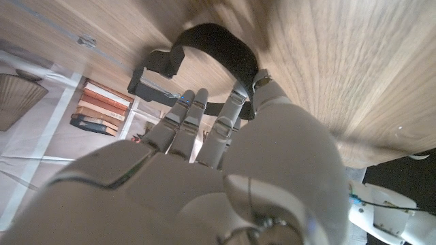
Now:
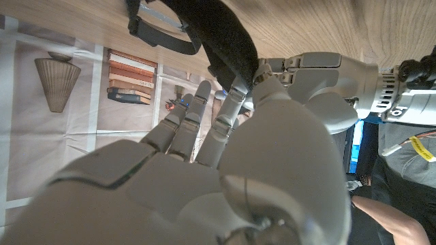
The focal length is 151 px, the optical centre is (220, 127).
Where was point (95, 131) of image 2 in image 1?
[40, 156]
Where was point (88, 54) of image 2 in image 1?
[62, 78]
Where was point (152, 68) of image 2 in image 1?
[128, 102]
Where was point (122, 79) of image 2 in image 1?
[93, 107]
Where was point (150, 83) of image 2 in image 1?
[121, 116]
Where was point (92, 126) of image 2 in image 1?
[38, 151]
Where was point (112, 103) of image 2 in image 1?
[73, 130]
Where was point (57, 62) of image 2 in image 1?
[22, 80]
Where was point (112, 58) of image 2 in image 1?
[87, 87]
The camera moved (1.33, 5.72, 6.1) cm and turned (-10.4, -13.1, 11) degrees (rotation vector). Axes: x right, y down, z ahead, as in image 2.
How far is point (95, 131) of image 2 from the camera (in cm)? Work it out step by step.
Match in image 1: (40, 156)
Lens distortion: small
With the camera's turn undone = (40, 156) rotated by (10.4, 13.1, -11) degrees = (114, 149)
Disparity in x = 114 - 95 = 19 px
Pixels from centre = 114 - 220 = -106 px
Depth = (focal length · move right - pixels from centre · move ahead) / disparity = (151 · 1.33 - (-106) · 6.1) / 19 = (200.83 - (-646.6)) / 19 = 847.43 / 19 = 44.6 cm
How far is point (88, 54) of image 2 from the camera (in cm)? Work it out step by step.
Match in image 1: (62, 78)
Lens distortion: small, but non-square pixels can throw off triangulation
Depth by eye ≈ 40.7 cm
